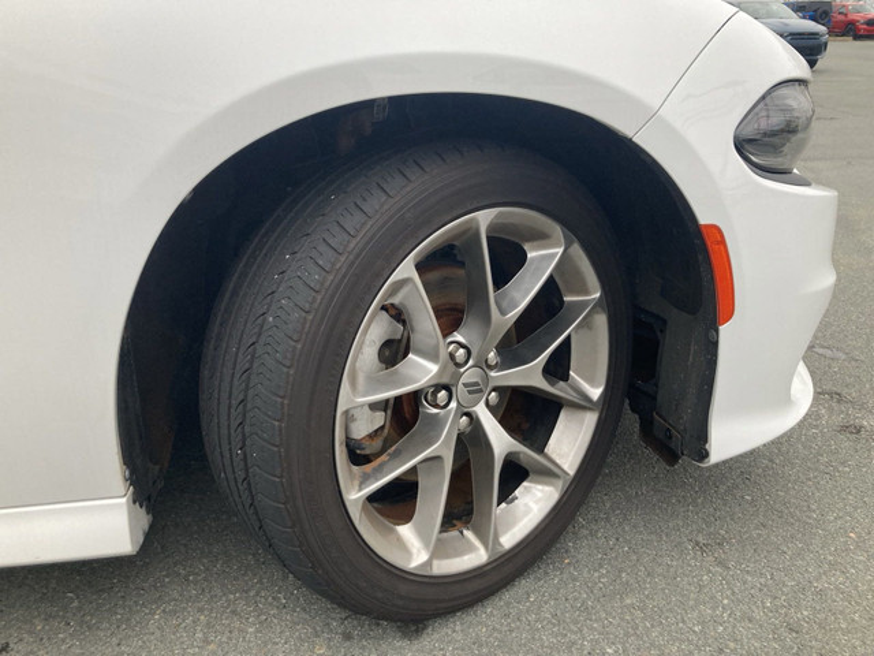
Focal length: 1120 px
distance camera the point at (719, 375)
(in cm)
177.4 cm.
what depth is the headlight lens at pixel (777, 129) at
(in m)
1.687 m, roughly.
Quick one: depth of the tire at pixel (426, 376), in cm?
Somewhere near 161.8 cm.
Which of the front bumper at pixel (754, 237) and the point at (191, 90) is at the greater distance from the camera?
The front bumper at pixel (754, 237) is further.
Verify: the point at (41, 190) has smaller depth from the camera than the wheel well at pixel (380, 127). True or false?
True.
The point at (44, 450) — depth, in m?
It's roughly 1.472 m from the lens.
